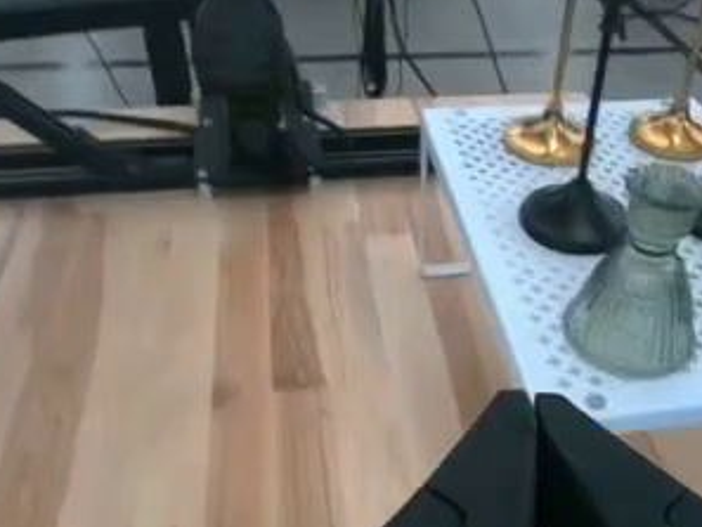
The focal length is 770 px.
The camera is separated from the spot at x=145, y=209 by 30.1 inches.
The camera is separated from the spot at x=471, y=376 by 22.6 inches.
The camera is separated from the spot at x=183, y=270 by 27.2 inches.
